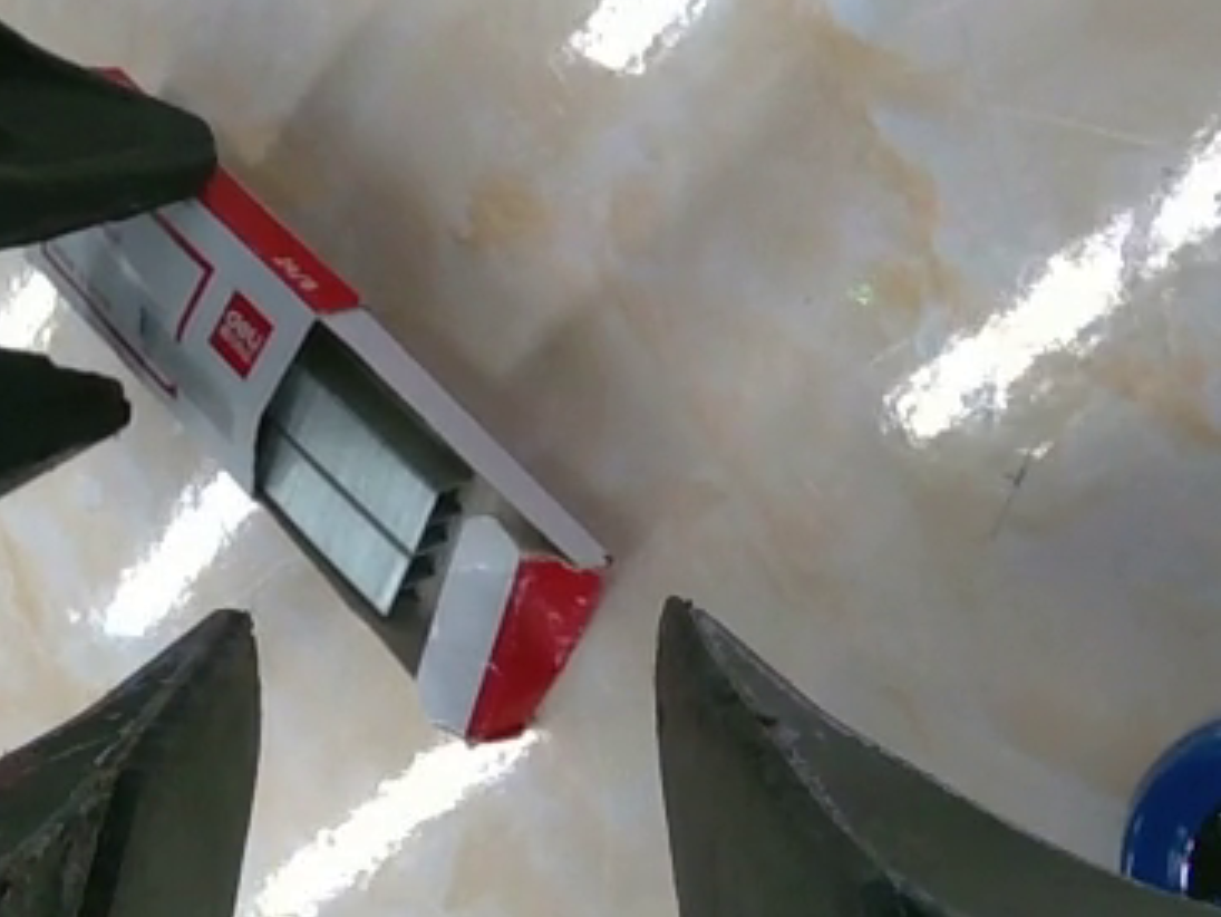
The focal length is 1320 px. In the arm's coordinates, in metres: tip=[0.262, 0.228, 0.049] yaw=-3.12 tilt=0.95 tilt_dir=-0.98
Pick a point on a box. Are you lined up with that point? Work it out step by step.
Box: pixel (473, 573)
Where the gripper would land, going straight down: (628, 582)
Gap right in the picture ≈ -0.017 m
Gap up in the picture ≈ 0.000 m
Picture right, in the arm's axes = (cos(yaw), sin(yaw)) = (cos(-3.12), sin(-3.12)) = (-1.000, -0.022)
Picture up, in the arm's axes = (-sin(yaw), cos(yaw)) = (0.022, -1.000)
Move = gap right · picture right + gap up · picture up = -0.017 · (-1.000, -0.022) + 0.000 · (0.022, -1.000) = (0.017, 0.000) m
Goal = tip + move = (0.262, 0.228) + (0.017, 0.000) = (0.279, 0.228) m
Distance to move = √(0.017² + 0.000²) = 0.017 m
Lined up (within 0.02 m)? 0.017 < 0.02, so yes
